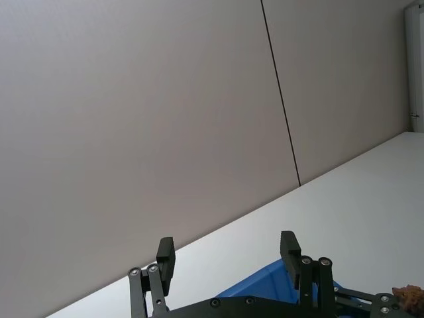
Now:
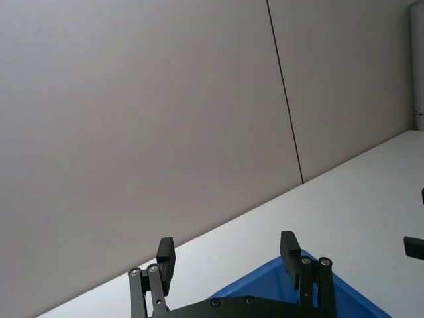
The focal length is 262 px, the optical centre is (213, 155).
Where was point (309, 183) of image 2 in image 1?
[306, 185]
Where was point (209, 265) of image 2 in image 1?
[209, 268]
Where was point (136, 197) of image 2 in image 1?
[135, 201]
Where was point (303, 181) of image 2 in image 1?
[300, 184]
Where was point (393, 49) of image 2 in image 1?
[388, 51]
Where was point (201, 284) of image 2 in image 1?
[201, 288]
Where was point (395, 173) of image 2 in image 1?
[392, 175]
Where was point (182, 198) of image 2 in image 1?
[181, 201]
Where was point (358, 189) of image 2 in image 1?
[356, 190]
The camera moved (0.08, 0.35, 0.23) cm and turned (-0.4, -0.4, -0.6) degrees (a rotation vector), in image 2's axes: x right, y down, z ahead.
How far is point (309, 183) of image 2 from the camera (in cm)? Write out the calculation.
Match in image 1: (306, 185)
Lens distortion: small
With the camera's turn undone = (306, 185) rotated by (0.4, 0.4, 0.6) degrees = (308, 184)
Disparity in x = 308 - 309 = -1 px, too small to triangulate
Depth ≈ 67.5 cm
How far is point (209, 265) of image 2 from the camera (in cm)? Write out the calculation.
Match in image 1: (209, 268)
Lens distortion: small
With the camera's turn undone = (209, 268) rotated by (0.4, 0.4, 0.6) degrees = (210, 266)
Disparity in x = 210 - 209 = 1 px, too small to triangulate
Depth ≈ 49.7 cm
